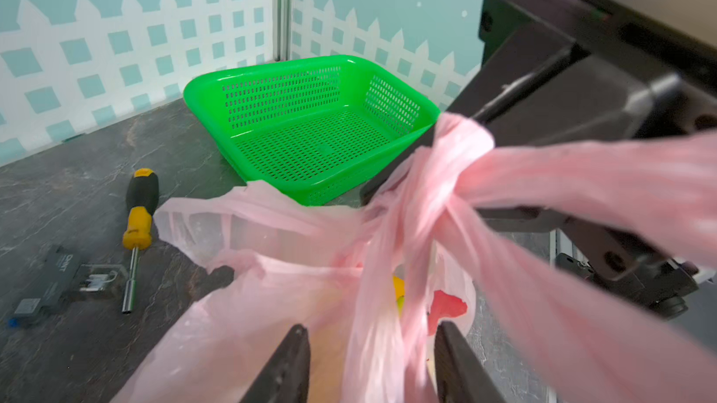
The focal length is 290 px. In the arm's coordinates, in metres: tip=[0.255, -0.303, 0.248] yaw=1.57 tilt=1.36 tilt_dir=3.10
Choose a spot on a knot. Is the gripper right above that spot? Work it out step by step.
Knot: at (458, 152)
Spot straight below the gripper: below the picture
Error right in the picture ≈ 0.014 m
Error up in the picture ≈ 0.028 m
Picture right, in the arm's axes = (cos(yaw), sin(yaw)) = (cos(1.57), sin(1.57)) = (0.001, 1.000)
Picture up, in the arm's axes = (-sin(yaw), cos(yaw)) = (-1.000, 0.001)
Move = error right × picture right + error up × picture up = 0.014 × (0.001, 1.000) + 0.028 × (-1.000, 0.001) = (-0.028, 0.014) m
Goal = tip + move = (0.255, -0.303) + (-0.028, 0.014) = (0.227, -0.289) m
Length of the move = √((-0.028)² + 0.014²) = 0.031 m
Lined up (within 0.02 m)? 0.031 ≥ 0.02, so no
